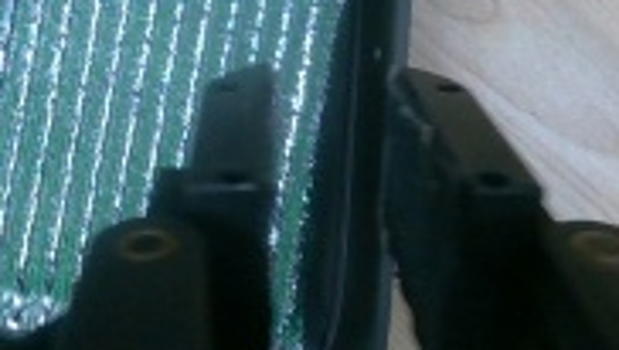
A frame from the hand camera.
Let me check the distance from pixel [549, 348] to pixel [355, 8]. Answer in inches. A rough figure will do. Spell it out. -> four inches
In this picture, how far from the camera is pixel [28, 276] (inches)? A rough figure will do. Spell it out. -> seven inches
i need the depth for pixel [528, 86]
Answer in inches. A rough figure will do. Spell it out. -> eight inches
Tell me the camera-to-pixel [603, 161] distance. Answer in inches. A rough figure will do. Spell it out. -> eight inches
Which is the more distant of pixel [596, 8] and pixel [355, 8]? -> pixel [596, 8]
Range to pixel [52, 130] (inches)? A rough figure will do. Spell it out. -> seven inches
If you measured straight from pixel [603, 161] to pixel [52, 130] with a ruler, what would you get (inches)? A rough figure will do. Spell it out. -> six inches
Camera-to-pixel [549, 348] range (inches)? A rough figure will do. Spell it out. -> three inches
